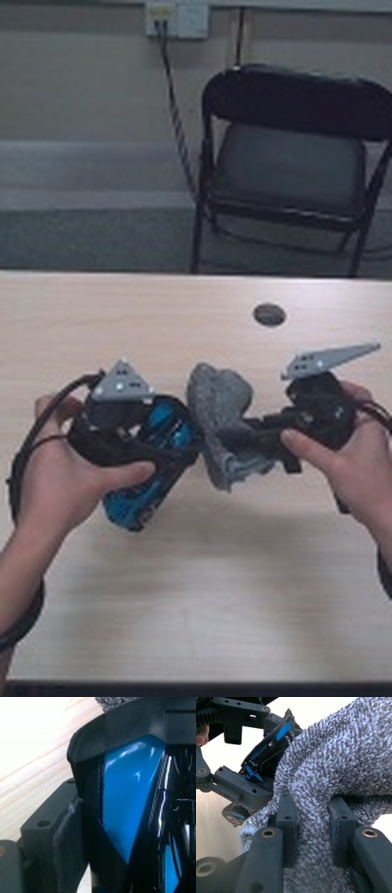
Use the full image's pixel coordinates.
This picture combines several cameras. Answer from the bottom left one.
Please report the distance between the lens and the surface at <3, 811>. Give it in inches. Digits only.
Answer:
9.4
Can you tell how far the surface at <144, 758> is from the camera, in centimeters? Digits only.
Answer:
7.2
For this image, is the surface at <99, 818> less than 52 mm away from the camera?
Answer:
no
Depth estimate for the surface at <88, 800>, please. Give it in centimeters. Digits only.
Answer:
7.9
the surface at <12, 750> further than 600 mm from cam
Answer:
no
